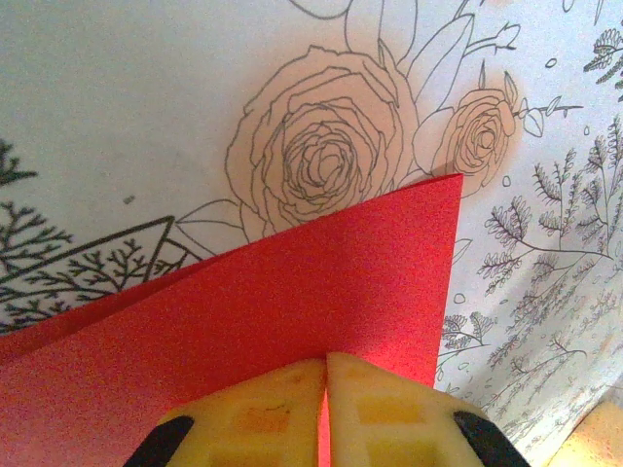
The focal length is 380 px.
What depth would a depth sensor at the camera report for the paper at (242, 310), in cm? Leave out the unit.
7.1

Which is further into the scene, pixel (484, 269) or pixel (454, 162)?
pixel (484, 269)

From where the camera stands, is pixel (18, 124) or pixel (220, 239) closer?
pixel (18, 124)

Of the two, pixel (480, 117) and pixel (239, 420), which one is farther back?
pixel (480, 117)

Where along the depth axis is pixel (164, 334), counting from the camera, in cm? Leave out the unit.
6.4

